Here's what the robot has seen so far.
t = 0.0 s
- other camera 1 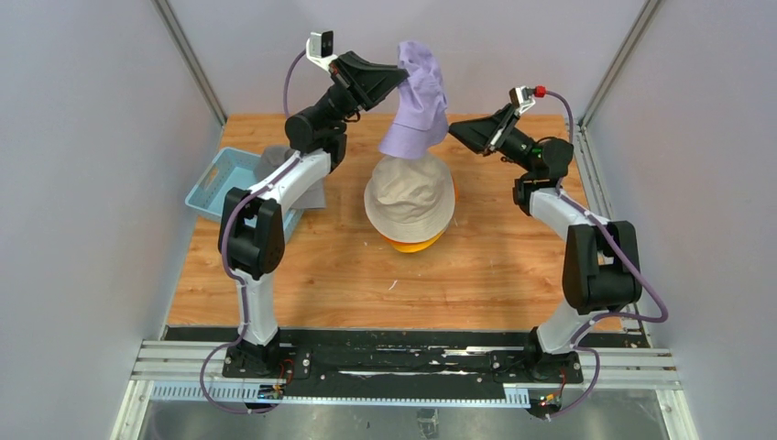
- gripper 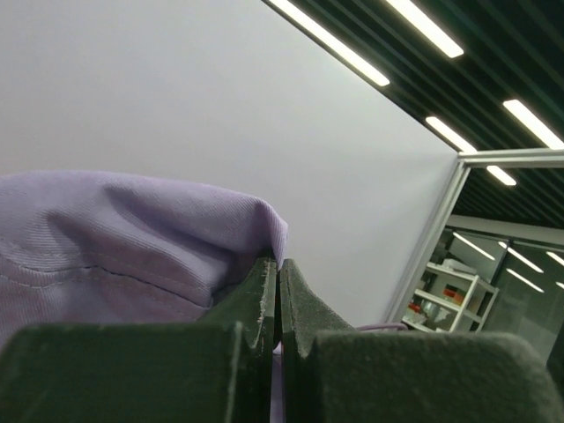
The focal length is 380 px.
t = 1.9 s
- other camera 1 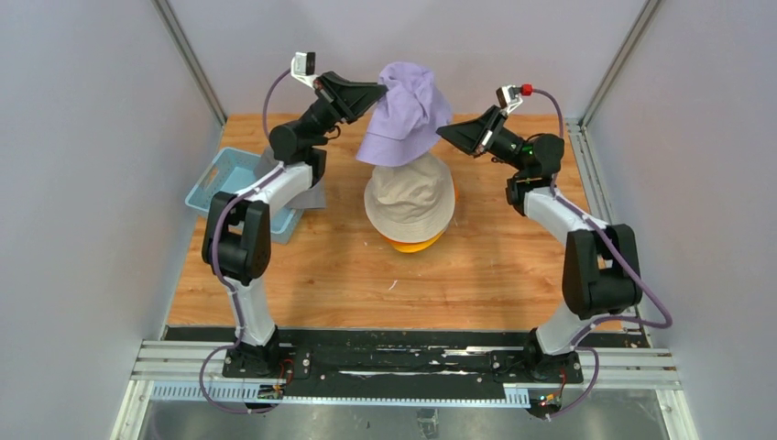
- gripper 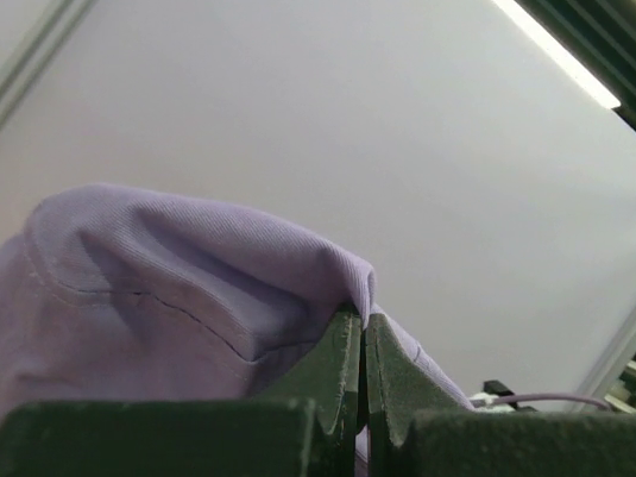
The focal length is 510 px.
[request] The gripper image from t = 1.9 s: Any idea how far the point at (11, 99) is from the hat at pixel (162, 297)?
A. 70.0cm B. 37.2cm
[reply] A
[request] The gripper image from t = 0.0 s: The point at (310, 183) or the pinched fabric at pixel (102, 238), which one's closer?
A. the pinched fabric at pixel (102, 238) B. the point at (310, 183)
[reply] A
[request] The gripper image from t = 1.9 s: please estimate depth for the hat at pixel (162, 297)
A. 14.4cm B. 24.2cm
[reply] A
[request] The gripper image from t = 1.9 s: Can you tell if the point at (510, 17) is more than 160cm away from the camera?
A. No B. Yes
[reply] A
